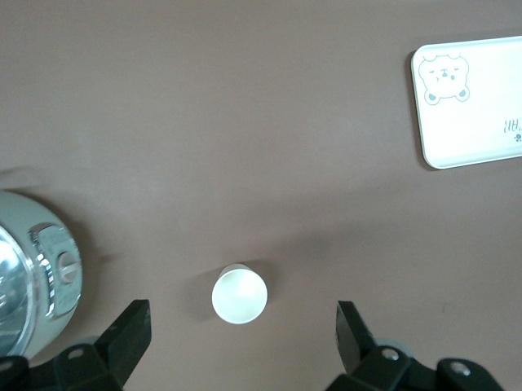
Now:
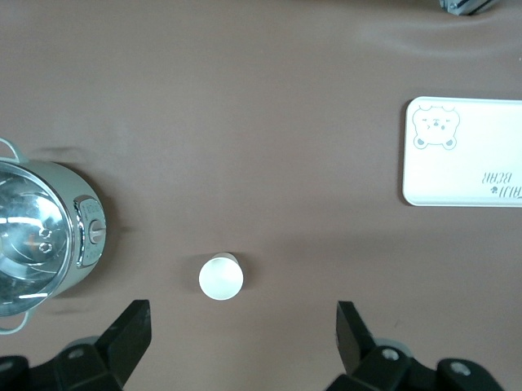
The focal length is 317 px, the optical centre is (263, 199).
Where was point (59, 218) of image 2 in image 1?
[16, 261]
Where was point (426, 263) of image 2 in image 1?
[462, 232]
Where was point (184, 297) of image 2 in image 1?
[195, 329]
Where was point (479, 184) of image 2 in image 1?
[502, 134]
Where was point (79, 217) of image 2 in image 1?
[41, 254]
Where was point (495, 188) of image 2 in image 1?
[518, 136]
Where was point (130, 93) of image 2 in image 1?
[84, 89]
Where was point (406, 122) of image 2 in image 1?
[413, 77]
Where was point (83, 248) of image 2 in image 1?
[53, 293]
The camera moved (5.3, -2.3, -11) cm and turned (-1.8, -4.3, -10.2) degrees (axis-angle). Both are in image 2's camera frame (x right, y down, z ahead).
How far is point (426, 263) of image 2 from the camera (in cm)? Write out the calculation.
Same point in image 1: (462, 232)
Lens distortion: small
With the camera's turn undone = (462, 232) rotated by (1.8, 4.3, 10.2) degrees = (487, 262)
Parallax in x = 487 - 426 = 61 px
Pixels from centre = 487 - 263 = 224 px
Depth = (focal length * move right - pixels from centre * move ahead) / parallax = (317 * 5.3 - 224 * (-11)) / 61 = (1680.1 - (-2464)) / 61 = 4144.1 / 61 = 67.9 cm
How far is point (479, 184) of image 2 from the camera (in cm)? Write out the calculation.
Same point in image 1: (502, 134)
Lens distortion: small
With the camera's turn undone = (502, 134) rotated by (1.8, 4.3, 10.2) degrees = (552, 168)
Parallax in x = 552 - 479 = 73 px
Pixels from centre = 552 - 263 = 289 px
Depth = (focal length * move right - pixels from centre * move ahead) / parallax = (317 * 5.3 - 289 * (-11)) / 73 = (1680.1 - (-3179)) / 73 = 4859.1 / 73 = 66.6 cm
